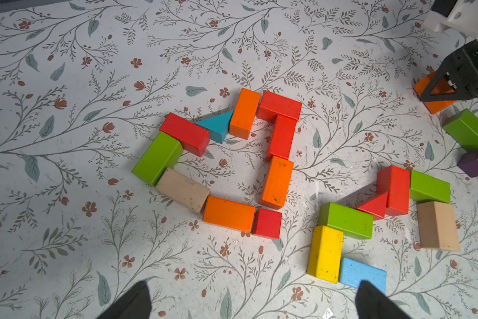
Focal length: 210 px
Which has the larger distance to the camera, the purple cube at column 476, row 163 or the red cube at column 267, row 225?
the purple cube
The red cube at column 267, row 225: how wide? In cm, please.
approximately 3.1 cm
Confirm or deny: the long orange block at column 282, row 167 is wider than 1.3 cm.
yes
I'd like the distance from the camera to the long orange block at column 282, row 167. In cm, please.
approximately 27.7 cm
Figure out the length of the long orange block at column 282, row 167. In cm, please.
approximately 6.2 cm
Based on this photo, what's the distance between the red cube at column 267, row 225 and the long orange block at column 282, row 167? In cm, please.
approximately 7.4 cm
